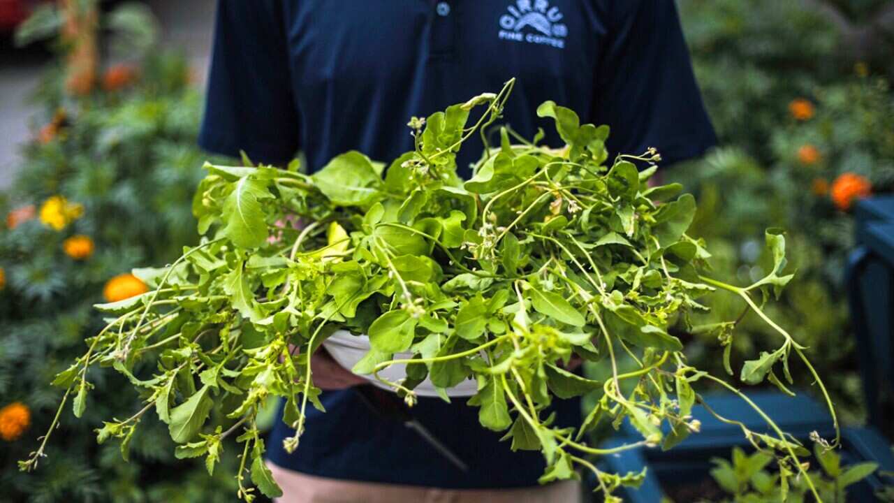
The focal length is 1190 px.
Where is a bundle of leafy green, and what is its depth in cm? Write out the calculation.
Location: (429, 295)
Edge pixels: (107, 311), (778, 274)
Span in the image = √((778 - 107)² + (311 - 274)²) = 672 px
Real span ≈ 60.8 cm
Depth = focal length × real span / span in the image = 1190 × 60.8 / 672 = 107.7 cm
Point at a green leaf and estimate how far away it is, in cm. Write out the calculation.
Location: (638, 330)
Edge pixels: (605, 312), (680, 350)
Span in the image = √((680 - 605)² + (350 - 312)²) = 84 px
Real span ≈ 7.1 cm
Depth = focal length × real span / span in the image = 1190 × 7.1 / 84 = 100.6 cm
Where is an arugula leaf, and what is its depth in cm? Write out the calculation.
Location: (246, 213)
Edge pixels: (243, 247), (248, 177)
Span in the image = √((248 - 243)² + (247 - 177)²) = 70 px
Real span ≈ 6.6 cm
Depth = focal length × real span / span in the image = 1190 × 6.6 / 70 = 112.2 cm
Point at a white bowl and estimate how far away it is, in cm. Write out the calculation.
Location: (396, 372)
Edge pixels: (323, 343), (471, 395)
Span in the image = √((471 - 323)² + (395 - 343)²) = 157 px
Real span ≈ 14.9 cm
Depth = focal length × real span / span in the image = 1190 × 14.9 / 157 = 112.9 cm
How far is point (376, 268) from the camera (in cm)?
107.5
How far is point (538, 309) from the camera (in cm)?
100.9
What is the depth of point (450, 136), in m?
1.081
